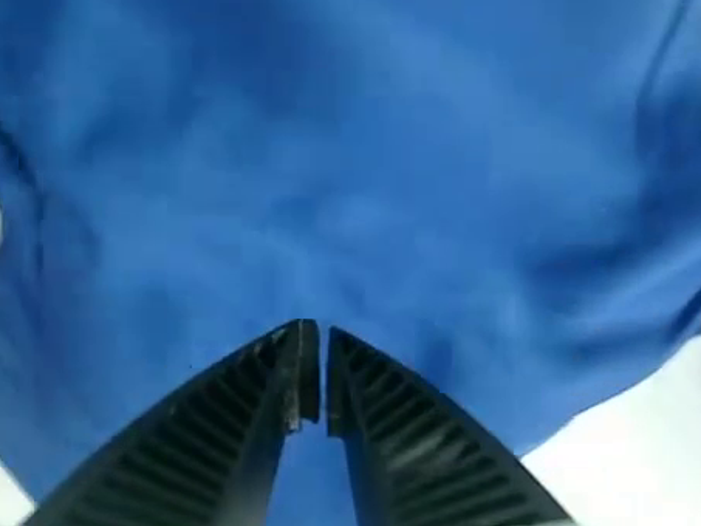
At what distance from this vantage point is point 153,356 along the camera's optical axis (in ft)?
0.57

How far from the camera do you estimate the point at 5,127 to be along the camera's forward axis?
0.16 metres

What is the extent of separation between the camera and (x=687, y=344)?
18.2cm

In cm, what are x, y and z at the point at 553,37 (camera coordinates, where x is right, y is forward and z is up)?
(4.8, 16.4, 5.3)

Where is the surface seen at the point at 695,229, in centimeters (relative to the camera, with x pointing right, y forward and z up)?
(8.3, 16.8, 0.8)

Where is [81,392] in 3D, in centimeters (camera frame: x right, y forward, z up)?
(-6.6, 17.3, -3.2)

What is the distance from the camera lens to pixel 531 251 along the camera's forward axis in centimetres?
17.4

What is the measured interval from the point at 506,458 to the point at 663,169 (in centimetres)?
10.8

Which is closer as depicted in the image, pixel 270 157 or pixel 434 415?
pixel 434 415

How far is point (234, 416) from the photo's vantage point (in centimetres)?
10.4

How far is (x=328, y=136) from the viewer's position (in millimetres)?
164

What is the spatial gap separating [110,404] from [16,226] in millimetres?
48

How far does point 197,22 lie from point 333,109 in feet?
0.12

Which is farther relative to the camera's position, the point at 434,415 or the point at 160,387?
the point at 160,387

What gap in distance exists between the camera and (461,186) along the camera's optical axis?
0.555ft

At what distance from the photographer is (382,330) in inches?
6.88

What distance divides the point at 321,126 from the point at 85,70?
5.5 cm

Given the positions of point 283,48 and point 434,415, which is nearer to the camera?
point 434,415

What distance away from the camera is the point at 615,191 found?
0.17m

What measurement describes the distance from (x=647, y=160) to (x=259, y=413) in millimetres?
119

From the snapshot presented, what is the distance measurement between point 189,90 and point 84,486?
3.91 inches
